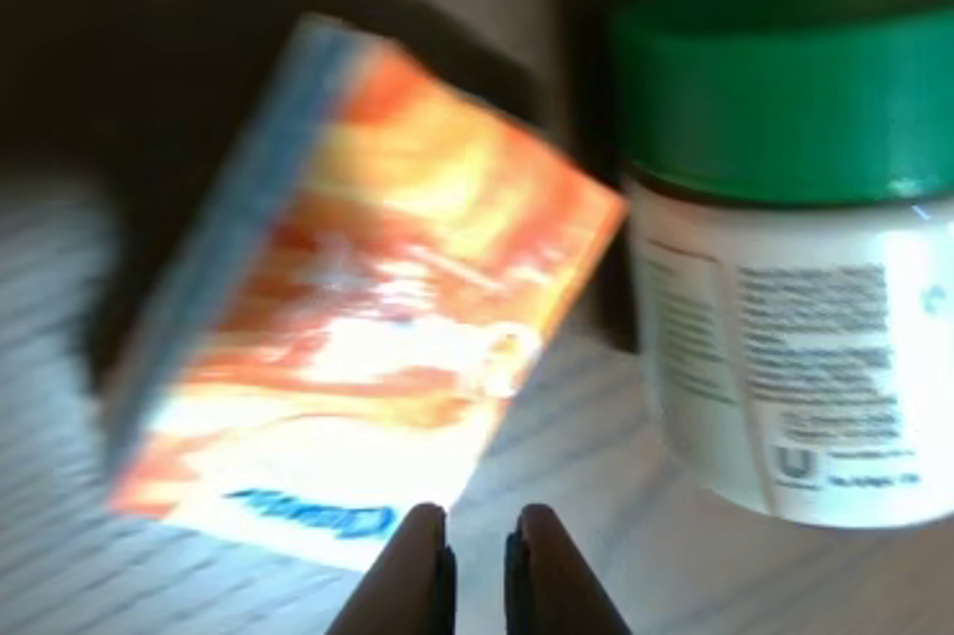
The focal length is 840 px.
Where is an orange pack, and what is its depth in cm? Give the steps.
Location: (394, 248)
Opposite edges: (236, 538), (471, 101)
Size in pixels = √((471 - 236)² + (538 - 101)²) = 496 px
True size ≈ 7.0 cm
Depth = focal length · true size / size in pixels = 840 · 7.0 / 496 = 11.9 cm
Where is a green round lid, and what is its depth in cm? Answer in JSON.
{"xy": [852, 75], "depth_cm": 10.3}
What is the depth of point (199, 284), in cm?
11.3
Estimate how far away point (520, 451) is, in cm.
17.5
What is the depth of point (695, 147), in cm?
11.8
